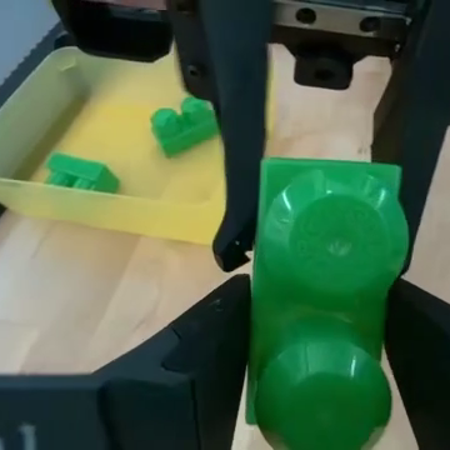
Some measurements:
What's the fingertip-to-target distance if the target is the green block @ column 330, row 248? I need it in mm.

approximately 31mm

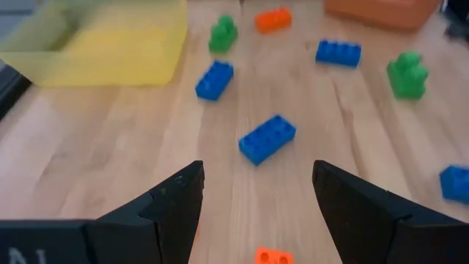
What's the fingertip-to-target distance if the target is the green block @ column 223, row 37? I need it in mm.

approximately 351mm

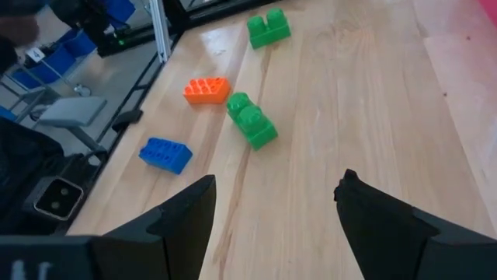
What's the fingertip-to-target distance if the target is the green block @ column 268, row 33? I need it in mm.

approximately 322mm

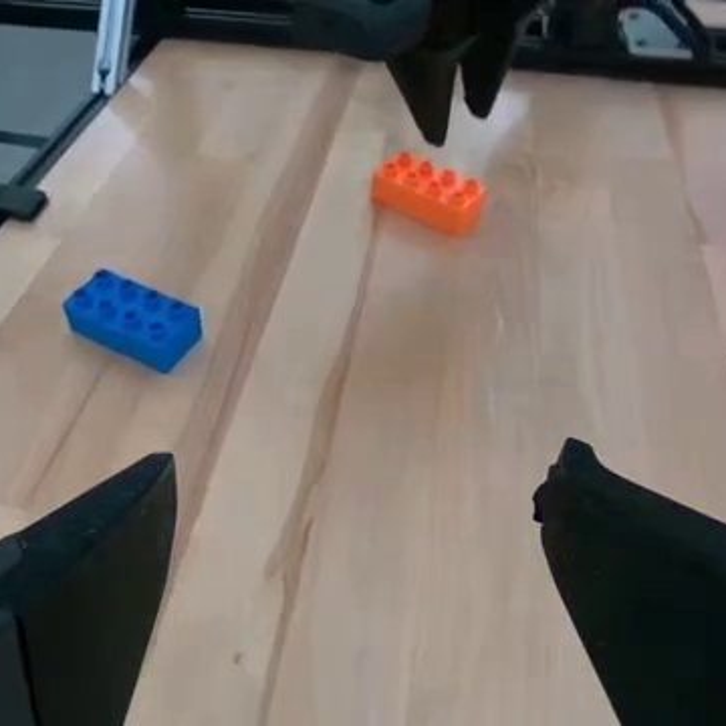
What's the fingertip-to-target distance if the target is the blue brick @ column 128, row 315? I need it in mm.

approximately 229mm

